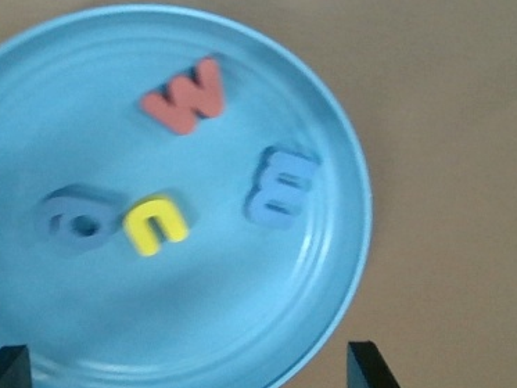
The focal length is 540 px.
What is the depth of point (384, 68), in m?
0.251
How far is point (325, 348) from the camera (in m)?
0.288
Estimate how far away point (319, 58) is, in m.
0.244
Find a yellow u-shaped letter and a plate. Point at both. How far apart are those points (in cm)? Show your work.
Yellow u-shaped letter: pixel (157, 208), depth ≈ 23.9 cm
Plate: pixel (132, 198), depth ≈ 24.2 cm
Gap in the image plane ≈ 1.2 cm
Depth gap = 24.2 - 23.9 = 0.3 cm
Total distance = √(gap in the image plane² + depth gap²) = √(1.2² + 0.3²) = 1.2 cm
